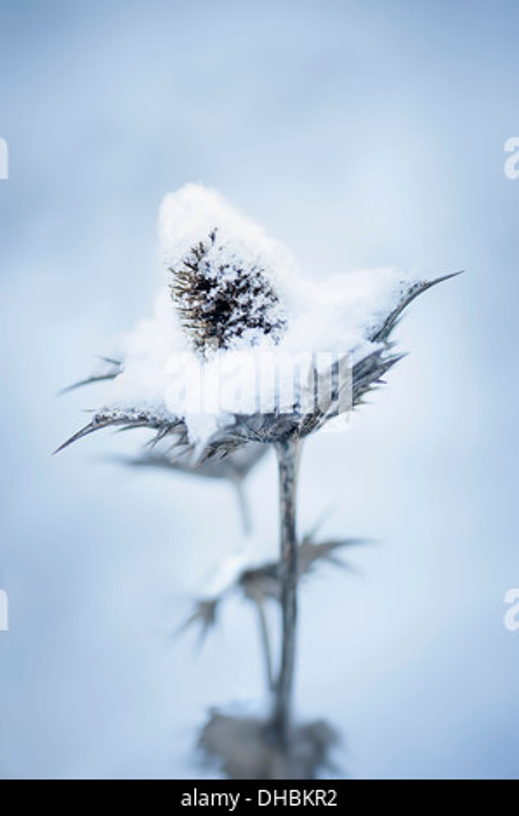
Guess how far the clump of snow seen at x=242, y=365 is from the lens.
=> 6in
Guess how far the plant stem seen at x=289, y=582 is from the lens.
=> 6in
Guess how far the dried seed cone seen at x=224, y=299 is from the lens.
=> 6in
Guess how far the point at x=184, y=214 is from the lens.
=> 6in
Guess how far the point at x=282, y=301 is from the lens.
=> 6in
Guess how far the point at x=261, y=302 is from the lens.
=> 6in
